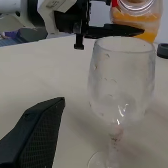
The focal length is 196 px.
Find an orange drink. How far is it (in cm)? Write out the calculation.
Position in the image: (135, 20)
Edges: (111, 1), (162, 10)
Apparent size = √((162 − 111)² + (10 − 1)²) = 52 px
Real size ≈ 5.9 cm
Distance = focal length × real size / apparent size = 196 × 5.9 / 52 = 22.2 cm
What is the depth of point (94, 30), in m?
0.240
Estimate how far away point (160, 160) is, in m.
0.286
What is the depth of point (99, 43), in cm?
19.0
